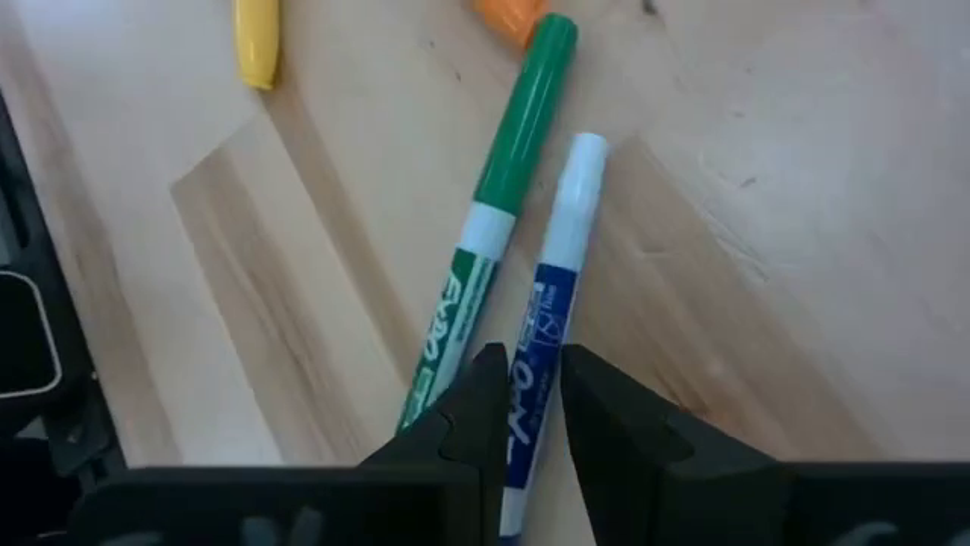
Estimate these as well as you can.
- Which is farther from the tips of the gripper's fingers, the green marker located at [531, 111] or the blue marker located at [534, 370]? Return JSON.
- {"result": "green marker"}
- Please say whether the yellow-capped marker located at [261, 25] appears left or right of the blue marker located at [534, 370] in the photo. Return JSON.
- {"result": "left"}
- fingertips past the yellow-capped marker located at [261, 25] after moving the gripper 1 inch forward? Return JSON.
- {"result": false}
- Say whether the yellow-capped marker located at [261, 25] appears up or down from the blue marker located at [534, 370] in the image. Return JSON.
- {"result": "up"}
